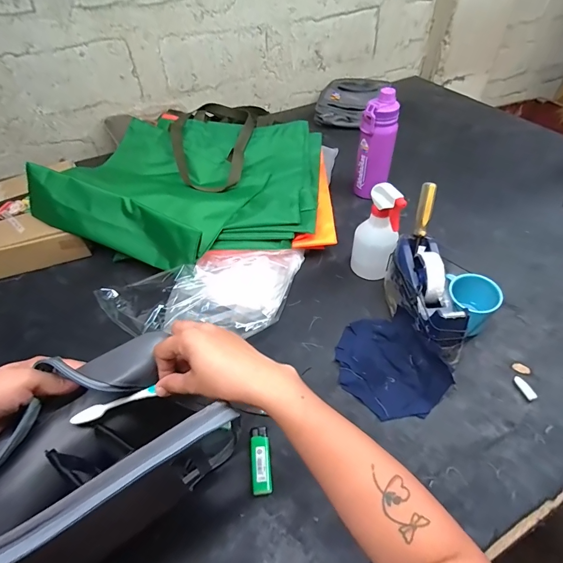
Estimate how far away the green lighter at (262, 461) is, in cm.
46.3
